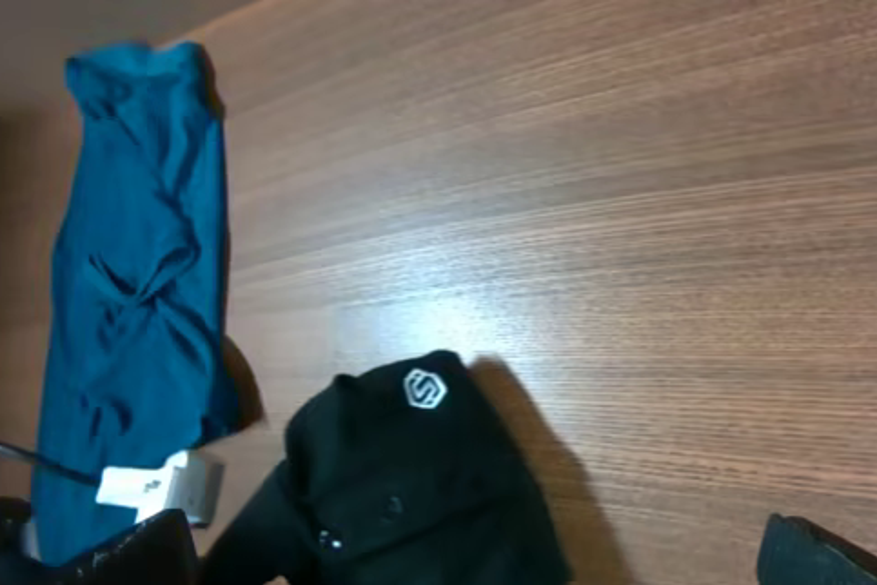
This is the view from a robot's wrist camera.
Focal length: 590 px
Straight-line range from the fingertips to the black garment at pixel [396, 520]: 180 millimeters.
